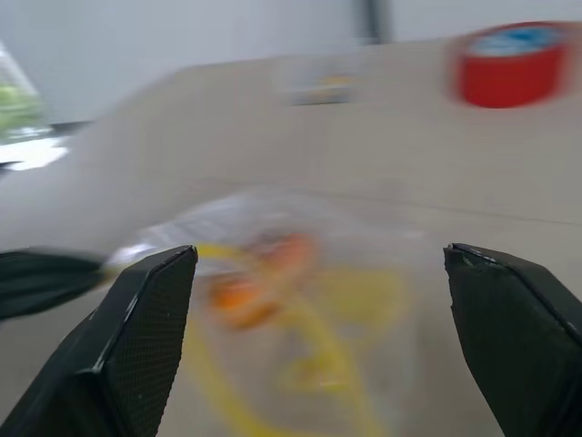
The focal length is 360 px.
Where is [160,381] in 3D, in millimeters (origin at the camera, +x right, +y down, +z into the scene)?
(-25, 33, 72)

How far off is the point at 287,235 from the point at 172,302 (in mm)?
187

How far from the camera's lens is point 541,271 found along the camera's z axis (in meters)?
0.070

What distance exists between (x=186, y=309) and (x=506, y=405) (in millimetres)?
74

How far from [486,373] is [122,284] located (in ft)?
0.260

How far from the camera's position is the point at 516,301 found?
6.8 cm

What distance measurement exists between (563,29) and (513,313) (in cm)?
38.0

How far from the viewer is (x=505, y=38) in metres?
0.344

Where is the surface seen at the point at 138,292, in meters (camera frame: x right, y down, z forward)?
(-0.027, 0.014, 0.067)

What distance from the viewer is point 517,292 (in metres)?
0.068

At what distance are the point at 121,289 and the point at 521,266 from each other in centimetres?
8.0

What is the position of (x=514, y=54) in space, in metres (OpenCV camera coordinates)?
(0.202, -0.145, 0.315)

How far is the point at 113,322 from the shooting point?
6.1 cm

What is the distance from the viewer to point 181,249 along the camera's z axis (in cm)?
9.2

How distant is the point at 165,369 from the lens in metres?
0.075

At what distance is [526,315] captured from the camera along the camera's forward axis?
0.065 meters

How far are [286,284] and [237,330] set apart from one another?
0.138 feet

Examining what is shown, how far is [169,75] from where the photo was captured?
79.1cm
